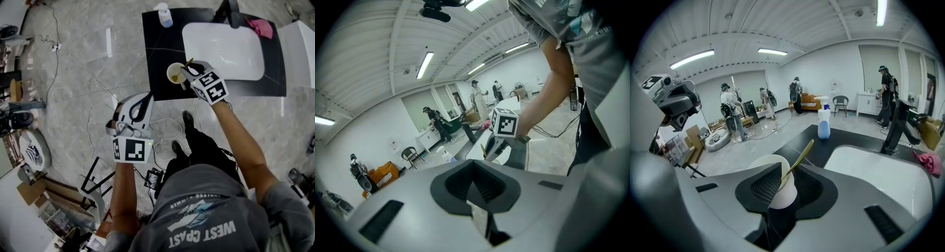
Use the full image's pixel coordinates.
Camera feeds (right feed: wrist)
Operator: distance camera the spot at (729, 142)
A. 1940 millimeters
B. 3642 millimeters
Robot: A
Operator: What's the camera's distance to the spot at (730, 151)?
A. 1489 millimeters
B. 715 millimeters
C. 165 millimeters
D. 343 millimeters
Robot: A
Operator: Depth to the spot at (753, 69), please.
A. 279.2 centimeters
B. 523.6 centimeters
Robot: A
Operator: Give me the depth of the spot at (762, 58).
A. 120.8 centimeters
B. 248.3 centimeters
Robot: B
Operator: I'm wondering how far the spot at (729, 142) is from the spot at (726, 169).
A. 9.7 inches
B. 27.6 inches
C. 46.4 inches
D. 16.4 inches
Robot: C
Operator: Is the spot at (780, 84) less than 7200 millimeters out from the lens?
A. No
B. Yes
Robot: B
